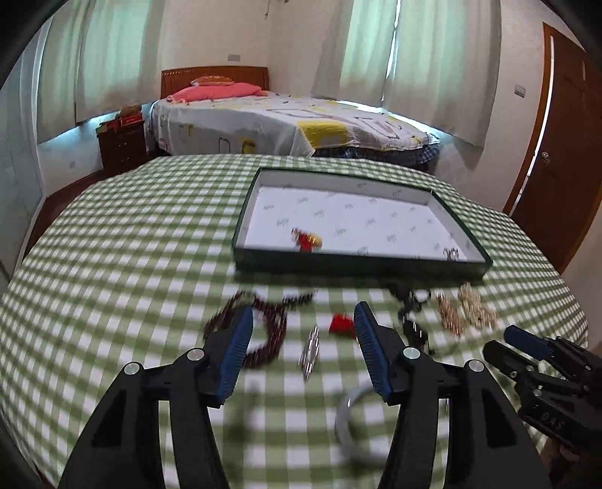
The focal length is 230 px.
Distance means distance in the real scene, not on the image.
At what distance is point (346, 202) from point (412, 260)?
17.5 cm

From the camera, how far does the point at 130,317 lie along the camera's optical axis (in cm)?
16.5

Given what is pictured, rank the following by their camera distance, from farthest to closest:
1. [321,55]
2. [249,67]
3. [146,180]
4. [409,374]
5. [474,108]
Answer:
[249,67], [321,55], [474,108], [146,180], [409,374]

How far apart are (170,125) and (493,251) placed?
5.973 feet

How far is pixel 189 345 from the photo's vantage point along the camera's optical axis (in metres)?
0.160

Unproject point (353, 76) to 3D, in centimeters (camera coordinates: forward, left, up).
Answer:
(155.2, -43.1, 152.6)

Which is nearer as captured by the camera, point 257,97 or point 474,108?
point 474,108

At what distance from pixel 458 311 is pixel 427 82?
1802 mm

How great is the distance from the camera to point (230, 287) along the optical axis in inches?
8.40

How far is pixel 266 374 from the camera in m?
0.153

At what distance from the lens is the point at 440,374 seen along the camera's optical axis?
0.062 m

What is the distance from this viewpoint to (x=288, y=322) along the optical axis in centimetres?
19.2

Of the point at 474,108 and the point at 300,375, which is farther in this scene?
the point at 474,108

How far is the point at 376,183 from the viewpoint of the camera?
38.7cm

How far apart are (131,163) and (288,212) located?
2065 millimetres

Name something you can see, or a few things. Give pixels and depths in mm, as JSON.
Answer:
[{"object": "checked cloth", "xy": [113, 263], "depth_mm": 208}]

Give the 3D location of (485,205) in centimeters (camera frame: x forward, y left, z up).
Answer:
(136.5, -142.3, 36.3)

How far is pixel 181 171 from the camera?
0.417 m
